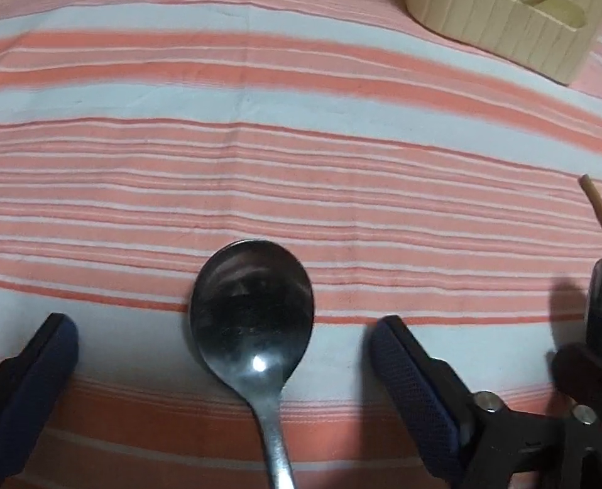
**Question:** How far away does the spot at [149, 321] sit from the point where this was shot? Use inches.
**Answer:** 4.2in or so.

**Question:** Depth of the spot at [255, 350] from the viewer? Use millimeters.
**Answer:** It's roughly 95mm from the lens.

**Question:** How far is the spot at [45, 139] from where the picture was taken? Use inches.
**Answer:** Approximately 5.2in.

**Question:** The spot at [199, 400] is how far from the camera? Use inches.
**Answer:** Around 3.9in.

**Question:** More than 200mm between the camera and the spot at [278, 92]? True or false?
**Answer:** False.

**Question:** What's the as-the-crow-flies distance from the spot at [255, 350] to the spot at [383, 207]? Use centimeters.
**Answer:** My estimate is 7.6cm.

